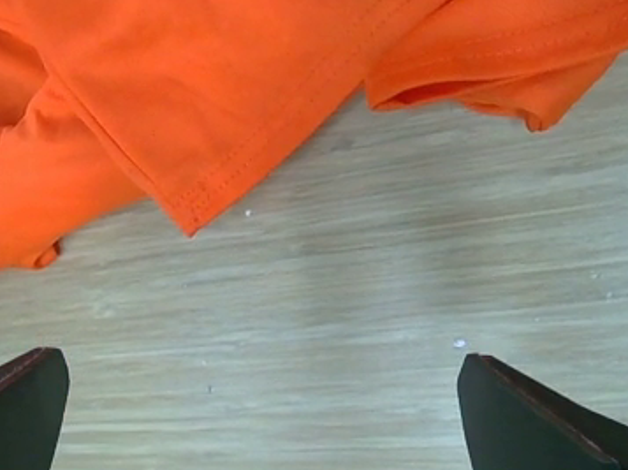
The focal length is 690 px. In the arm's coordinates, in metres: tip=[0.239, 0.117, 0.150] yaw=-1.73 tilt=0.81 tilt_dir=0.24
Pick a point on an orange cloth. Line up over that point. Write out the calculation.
Orange cloth: pixel (94, 37)
Going straight down, the gripper lands at: (393, 286)
Gap right in the image ≈ -0.105 m
Gap up in the image ≈ 0.094 m
Image right, in the arm's axes = (cos(yaw), sin(yaw)) = (cos(-1.73), sin(-1.73)) = (-0.159, -0.987)
Image up, in the arm's axes = (-sin(yaw), cos(yaw)) = (0.987, -0.159)
Move = gap right × image right + gap up × image up = -0.105 × (-0.159, -0.987) + 0.094 × (0.987, -0.159) = (0.109, 0.089) m
New position = tip + move = (0.239, 0.117) + (0.109, 0.089) = (0.348, 0.206) m
Length of the move = √(0.109² + 0.089²) = 0.141 m
Already lined up (within 0.02 m)? 0.141 ≥ 0.02, so no
